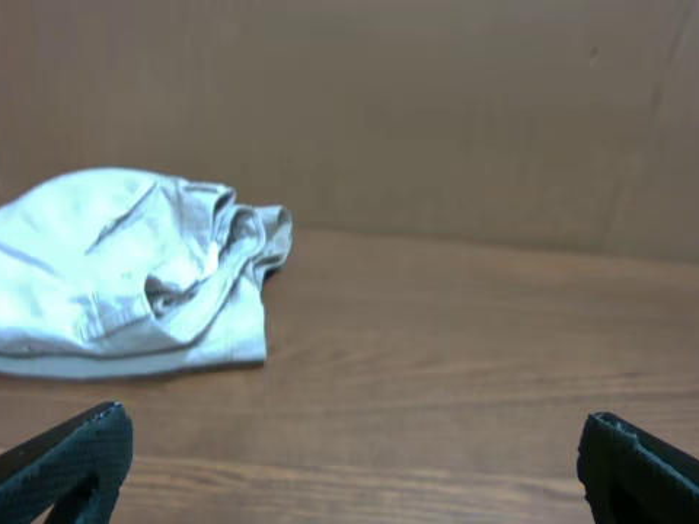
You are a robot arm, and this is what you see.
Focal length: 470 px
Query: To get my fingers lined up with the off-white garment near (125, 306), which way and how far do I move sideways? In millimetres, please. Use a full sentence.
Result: Relative to the jaws, the side-to-side position of the off-white garment near (125, 306) is 158 mm to the left.
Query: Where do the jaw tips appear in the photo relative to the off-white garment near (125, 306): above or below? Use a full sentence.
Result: The jaw tips appear below the off-white garment near (125, 306) in the photo.
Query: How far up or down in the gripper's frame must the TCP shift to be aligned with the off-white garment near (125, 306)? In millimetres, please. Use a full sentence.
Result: The up/down offset of the off-white garment near (125, 306) from the tool axis, in the end effector's frame, is 96 mm down.
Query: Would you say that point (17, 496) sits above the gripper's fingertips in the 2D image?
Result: No.
